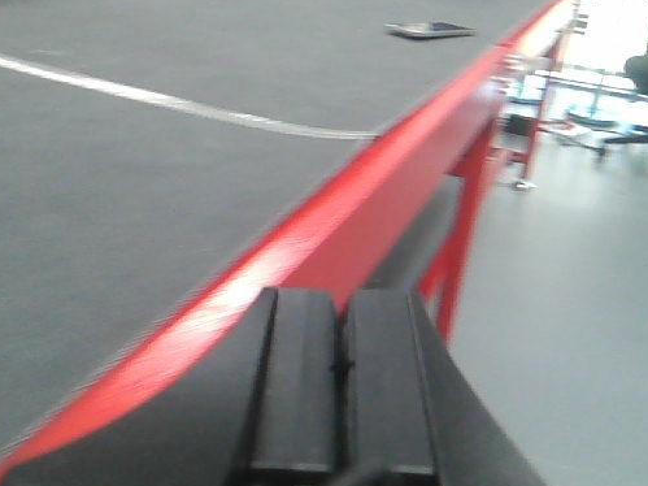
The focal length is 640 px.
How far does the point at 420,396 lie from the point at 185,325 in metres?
0.236

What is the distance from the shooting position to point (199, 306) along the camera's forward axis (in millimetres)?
326

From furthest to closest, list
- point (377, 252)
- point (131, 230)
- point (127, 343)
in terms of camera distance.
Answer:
point (377, 252) → point (131, 230) → point (127, 343)

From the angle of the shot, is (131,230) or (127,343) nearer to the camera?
(127,343)

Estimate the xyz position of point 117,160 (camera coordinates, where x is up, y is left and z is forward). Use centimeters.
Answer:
(6.2, 15.5, 47.9)

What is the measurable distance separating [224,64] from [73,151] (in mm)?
339

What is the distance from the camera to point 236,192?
446mm

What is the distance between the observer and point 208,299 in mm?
330

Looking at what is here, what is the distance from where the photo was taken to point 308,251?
0.381 meters

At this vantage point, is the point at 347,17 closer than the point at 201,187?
No

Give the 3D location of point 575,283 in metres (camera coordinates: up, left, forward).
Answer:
(-0.124, -0.778, 1.995)

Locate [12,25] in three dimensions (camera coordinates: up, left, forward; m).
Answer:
(0.303, 0.434, 0.879)

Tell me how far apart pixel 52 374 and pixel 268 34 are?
82.6 cm

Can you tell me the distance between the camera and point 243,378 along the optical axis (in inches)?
3.54

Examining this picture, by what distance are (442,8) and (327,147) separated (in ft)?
3.343

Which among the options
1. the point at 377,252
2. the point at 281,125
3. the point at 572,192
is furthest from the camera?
the point at 572,192

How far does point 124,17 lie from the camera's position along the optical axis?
1005 mm

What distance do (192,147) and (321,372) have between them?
43.6cm

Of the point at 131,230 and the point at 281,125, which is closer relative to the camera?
the point at 131,230

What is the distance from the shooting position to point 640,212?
99.40 inches

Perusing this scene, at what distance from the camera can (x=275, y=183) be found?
471mm

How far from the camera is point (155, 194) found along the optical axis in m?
0.432

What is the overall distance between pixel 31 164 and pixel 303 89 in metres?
0.335
